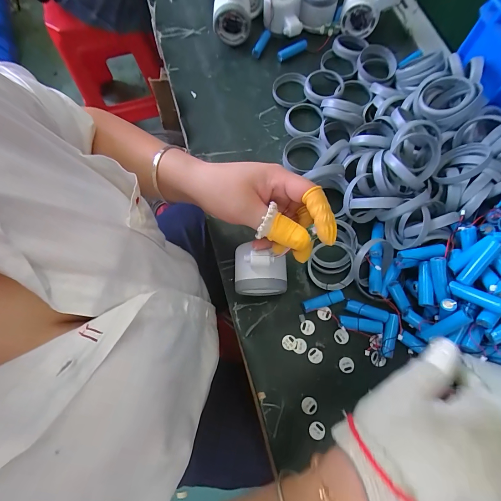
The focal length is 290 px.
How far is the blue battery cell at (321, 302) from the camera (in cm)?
33.5
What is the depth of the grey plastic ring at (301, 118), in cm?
41.3
